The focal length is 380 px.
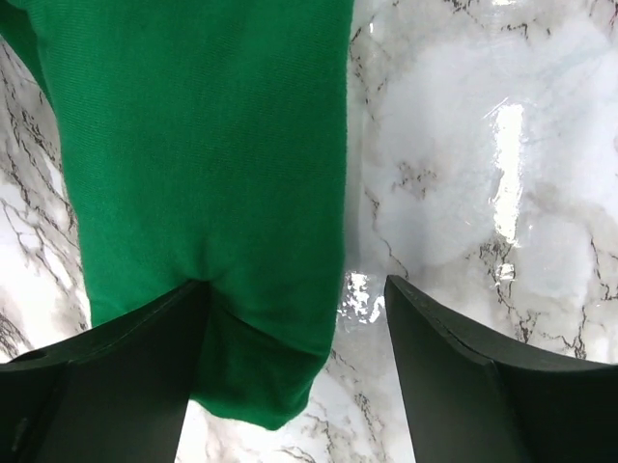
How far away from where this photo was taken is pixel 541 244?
0.461ft

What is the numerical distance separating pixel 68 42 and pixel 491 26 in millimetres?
129

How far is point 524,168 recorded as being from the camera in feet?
0.43

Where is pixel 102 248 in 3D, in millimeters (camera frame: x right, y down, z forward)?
(-75, 4, 134)

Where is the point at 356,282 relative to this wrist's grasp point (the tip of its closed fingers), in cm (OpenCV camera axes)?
(2.6, 0.1, 1.1)

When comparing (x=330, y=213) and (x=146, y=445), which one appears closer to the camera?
(x=146, y=445)

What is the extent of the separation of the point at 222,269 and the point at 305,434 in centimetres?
11.8

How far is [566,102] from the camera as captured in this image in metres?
0.12

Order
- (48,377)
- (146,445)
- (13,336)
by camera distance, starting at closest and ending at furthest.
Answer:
(48,377), (146,445), (13,336)

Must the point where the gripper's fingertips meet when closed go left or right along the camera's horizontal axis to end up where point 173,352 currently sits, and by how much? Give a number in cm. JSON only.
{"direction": "left", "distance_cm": 3.6}

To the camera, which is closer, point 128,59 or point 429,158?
point 128,59

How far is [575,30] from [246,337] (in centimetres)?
14.9

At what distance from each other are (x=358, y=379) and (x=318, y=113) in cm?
12.6

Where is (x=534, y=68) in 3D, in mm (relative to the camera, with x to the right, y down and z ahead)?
(72, -54, 121)

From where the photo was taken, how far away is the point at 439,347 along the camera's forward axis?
0.303 feet

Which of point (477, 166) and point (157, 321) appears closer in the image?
point (157, 321)

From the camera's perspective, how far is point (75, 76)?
11.2 centimetres

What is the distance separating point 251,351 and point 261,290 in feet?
0.09

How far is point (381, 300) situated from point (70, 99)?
13.4cm

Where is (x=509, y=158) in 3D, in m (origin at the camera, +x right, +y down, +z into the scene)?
(0.069, -0.027, 0.132)

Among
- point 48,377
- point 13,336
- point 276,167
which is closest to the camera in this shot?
point 48,377

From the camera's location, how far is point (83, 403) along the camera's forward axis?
0.234 feet

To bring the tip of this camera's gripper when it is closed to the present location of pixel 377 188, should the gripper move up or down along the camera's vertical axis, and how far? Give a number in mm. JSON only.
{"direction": "up", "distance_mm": 37}

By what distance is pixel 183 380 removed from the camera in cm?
12.5

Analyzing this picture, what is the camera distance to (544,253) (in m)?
0.14

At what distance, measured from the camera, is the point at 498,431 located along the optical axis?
0.06m

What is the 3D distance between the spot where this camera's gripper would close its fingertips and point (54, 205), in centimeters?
12.2
